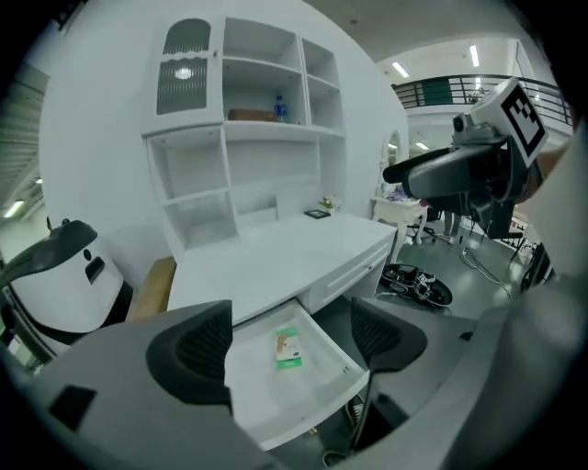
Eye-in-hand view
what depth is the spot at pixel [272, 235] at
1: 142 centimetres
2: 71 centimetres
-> 2
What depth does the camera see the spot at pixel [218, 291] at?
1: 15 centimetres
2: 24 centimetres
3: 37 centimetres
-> 3
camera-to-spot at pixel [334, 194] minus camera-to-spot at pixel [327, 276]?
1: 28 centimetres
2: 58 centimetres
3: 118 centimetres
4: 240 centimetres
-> 2
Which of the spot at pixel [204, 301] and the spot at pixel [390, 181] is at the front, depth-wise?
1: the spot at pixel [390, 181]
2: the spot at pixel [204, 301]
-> 1
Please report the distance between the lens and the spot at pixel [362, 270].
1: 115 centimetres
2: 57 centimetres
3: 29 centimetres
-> 2
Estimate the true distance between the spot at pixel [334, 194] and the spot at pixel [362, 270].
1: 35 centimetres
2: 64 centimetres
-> 2
